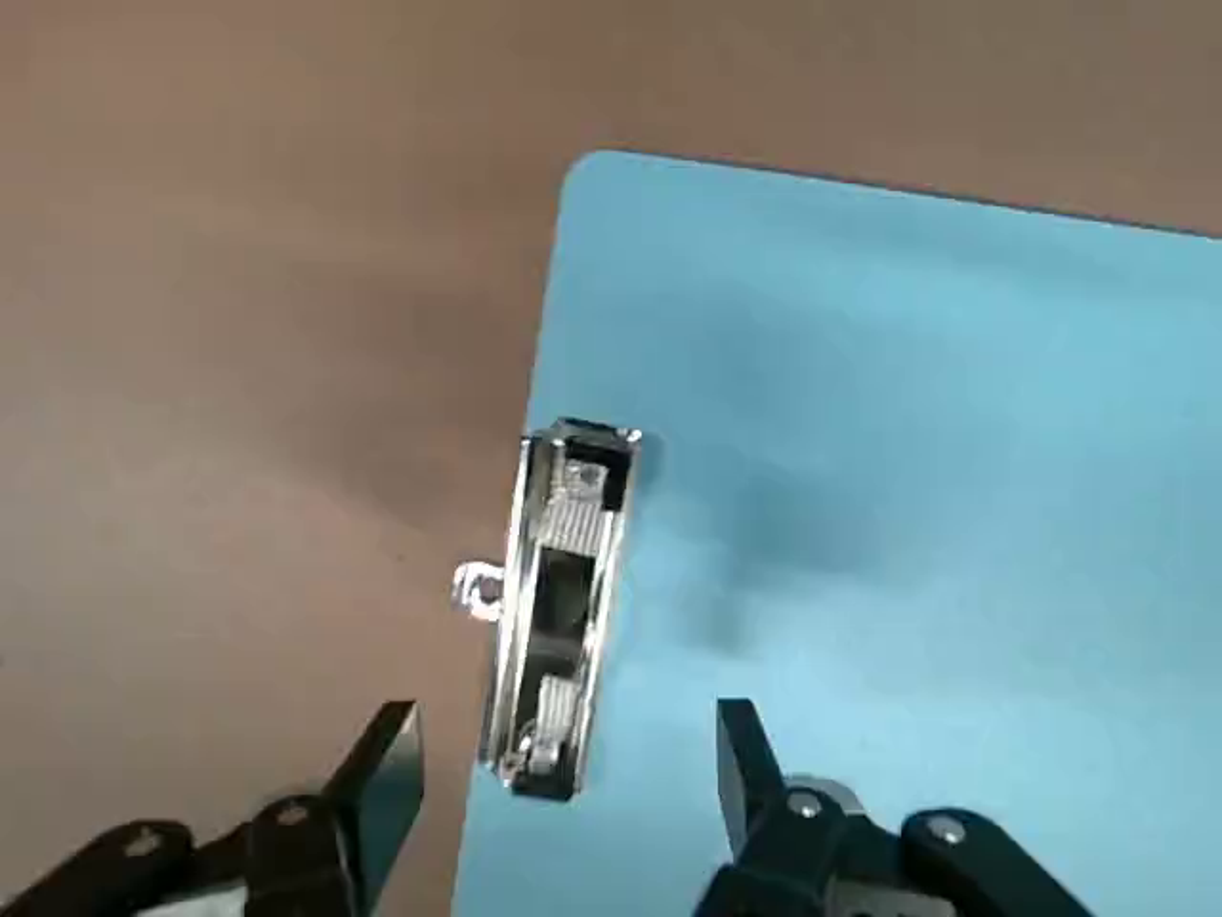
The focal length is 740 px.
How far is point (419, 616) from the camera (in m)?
0.212
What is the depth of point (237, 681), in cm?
22.9
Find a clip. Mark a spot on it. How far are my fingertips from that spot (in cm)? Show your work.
Where the fingertips would meet: at (573, 720), depth ≈ 15.6 cm
Clip: at (556, 608), depth ≈ 17.5 cm
Ahead = object depth - fingertip depth = 17.5 - 15.6 = 1.9 cm
Right of the fingertips ≈ -0.5 cm
Down from the fingertips ≈ -2.0 cm
Straight-line distance = √(ahead² + right² + down²) = √(1.9² + (-0.5)² + (-2.0)²) = 2.8 cm
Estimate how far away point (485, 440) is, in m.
0.198
